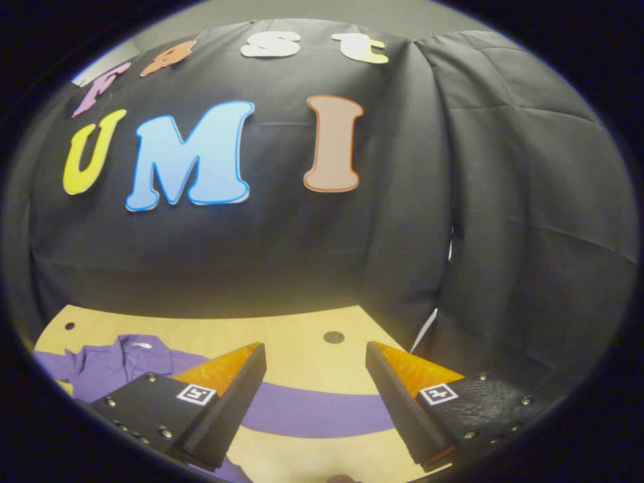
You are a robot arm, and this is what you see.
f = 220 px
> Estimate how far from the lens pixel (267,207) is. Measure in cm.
Around 51.9 cm.
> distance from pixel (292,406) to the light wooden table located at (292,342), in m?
Close to 0.208 m.
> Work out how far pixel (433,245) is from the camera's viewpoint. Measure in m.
About 0.617 m.
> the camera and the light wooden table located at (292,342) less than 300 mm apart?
no
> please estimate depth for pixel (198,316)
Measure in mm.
Depth: 534 mm.
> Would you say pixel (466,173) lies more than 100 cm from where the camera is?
no
